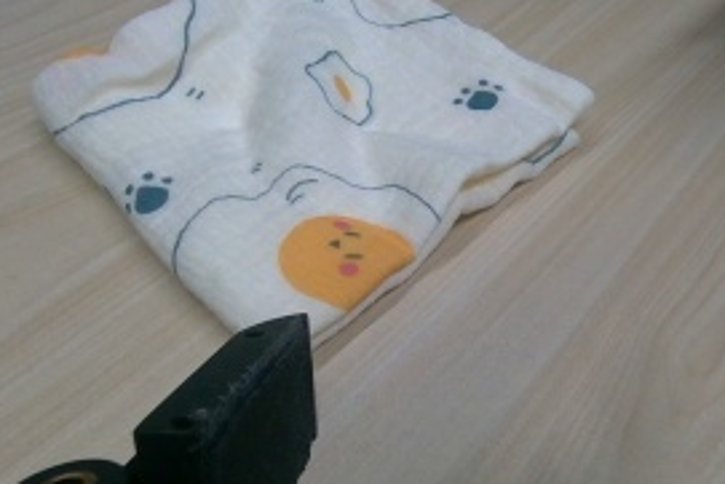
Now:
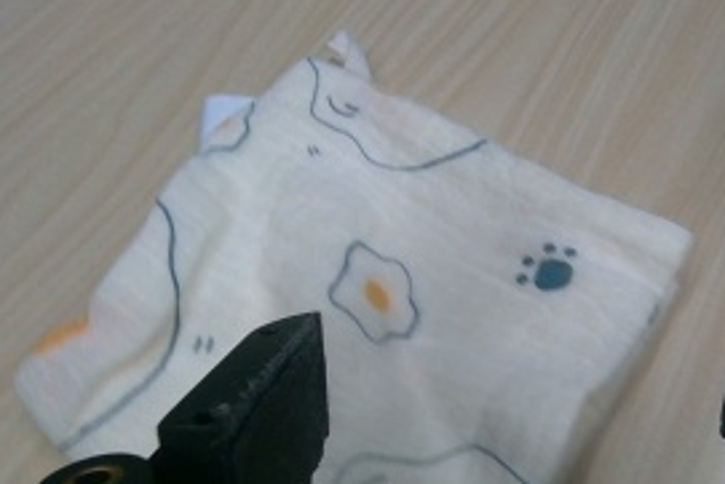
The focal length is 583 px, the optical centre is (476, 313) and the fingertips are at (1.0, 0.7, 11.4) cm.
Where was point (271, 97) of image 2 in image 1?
out of view
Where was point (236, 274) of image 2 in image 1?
[235, 56]
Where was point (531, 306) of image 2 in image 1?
[460, 117]
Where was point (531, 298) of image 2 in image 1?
[461, 112]
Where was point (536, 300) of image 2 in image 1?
[465, 114]
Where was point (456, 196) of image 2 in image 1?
[420, 45]
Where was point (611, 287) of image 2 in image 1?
[524, 111]
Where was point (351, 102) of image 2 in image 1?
out of view
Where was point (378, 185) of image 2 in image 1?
[362, 30]
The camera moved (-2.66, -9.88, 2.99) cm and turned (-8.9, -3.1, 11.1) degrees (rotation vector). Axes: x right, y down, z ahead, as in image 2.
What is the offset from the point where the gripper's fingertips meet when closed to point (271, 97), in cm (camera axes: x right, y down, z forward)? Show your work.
In image 1: out of view, so can't triangulate
Depth ~ 20.1 cm
Right of the camera = (x - centre x) * depth / focal length = (271 - 476) * 20.1 / 583 = -7.1 cm
Down from the camera = (y - centre y) * depth / focal length = (97 - 313) * 20.1 / 583 = -7.4 cm
From the fingertips = (right, down, depth) - fingertips = (-7.1, -7.4, 20.1) - (1.0, 0.7, 11.4) = (-8.1, -8.1, 8.7) cm
If I closed now, would that point be between the fingertips? no
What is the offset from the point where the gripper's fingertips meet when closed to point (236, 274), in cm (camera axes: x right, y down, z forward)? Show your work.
In image 1: (235, 56)
Lens distortion: small
With the camera's turn undone = (235, 56) rotated by (8.9, 3.1, -11.1) degrees = (198, 1)
Parallax in y = 1 - 274 = -273 px
Pixels from centre = 1 - 313 = -312 px
Depth = (focal length * move down - pixels from centre * move ahead) / parallax = (583 * (-9.88) - (-312) * 2.99) / (-273) = (-5760.04 - (-932.88)) / (-273) = -4827.16 / (-273) = 17.7 cm
Right of the camera = (x - centre x) * depth / focal length = (236 - 476) * 17.7 / 583 = -7.3 cm
Down from the camera = (y - centre y) * depth / focal length = (274 - 313) * 17.7 / 583 = -1.2 cm
From the fingertips = (right, down, depth) - fingertips = (-7.3, -1.2, 17.7) - (1.0, 0.7, 11.4) = (-8.3, -1.9, 6.3) cm
If I closed now, would that point be between the fingertips? no
